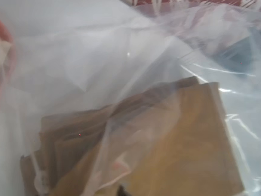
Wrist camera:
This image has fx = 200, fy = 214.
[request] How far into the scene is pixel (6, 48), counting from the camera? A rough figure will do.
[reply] about 15 centimeters
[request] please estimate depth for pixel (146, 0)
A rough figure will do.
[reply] about 28 centimeters
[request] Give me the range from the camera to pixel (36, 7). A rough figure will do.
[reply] about 18 centimeters
